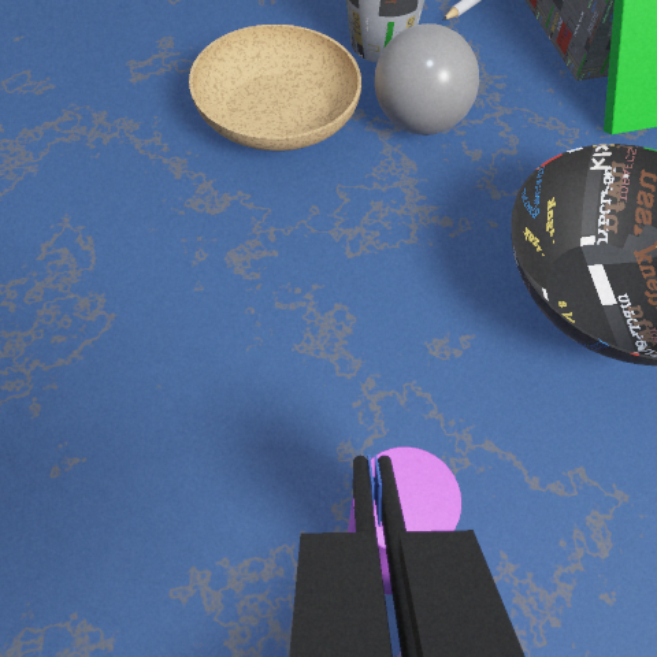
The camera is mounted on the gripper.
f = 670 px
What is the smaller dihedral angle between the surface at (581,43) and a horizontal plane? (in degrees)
90 degrees
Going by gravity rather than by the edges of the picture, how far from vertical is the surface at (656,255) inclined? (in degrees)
41 degrees
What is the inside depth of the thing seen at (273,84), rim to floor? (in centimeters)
2.2 centimetres
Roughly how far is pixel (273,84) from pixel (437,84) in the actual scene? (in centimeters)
11.4 centimetres
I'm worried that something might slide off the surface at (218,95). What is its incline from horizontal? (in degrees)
33 degrees
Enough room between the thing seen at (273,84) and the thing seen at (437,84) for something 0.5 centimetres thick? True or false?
true
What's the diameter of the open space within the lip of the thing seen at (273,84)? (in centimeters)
9.6 centimetres
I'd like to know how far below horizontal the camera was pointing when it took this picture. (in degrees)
59 degrees
